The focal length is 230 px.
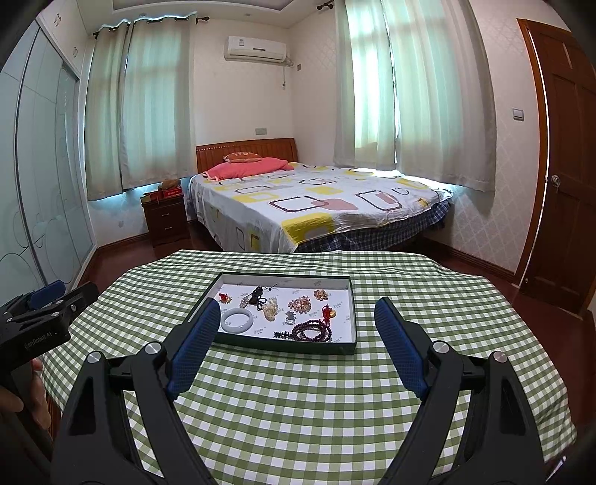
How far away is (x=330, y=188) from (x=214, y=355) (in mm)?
1187

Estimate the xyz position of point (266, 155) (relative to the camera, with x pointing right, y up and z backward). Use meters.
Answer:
(-0.408, 1.107, -2.838)

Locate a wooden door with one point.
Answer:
(566,178)

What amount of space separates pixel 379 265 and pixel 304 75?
2.869m

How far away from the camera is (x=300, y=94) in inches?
103.33

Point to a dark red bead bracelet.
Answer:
(312, 331)

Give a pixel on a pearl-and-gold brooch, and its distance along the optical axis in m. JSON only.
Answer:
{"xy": [300, 303], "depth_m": 0.497}

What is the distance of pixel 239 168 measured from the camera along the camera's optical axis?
7.332 feet

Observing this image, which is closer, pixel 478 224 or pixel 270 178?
pixel 478 224

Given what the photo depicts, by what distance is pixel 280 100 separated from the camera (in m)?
2.756

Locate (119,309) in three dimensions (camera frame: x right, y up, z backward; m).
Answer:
(-0.479, -0.184, -0.460)

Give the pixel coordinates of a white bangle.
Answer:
(237, 322)

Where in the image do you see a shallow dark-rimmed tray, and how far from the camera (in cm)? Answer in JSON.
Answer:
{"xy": [283, 346], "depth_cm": 36.5}

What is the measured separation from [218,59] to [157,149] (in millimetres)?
1391

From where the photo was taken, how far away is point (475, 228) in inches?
53.65

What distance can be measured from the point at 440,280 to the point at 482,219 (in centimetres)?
127.2

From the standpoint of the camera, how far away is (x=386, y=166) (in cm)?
185.8

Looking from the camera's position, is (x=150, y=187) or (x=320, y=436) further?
(x=150, y=187)

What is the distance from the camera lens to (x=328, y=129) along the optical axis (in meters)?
2.434

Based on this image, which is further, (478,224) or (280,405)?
(478,224)

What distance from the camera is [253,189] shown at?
1474mm

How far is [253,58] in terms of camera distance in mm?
2277
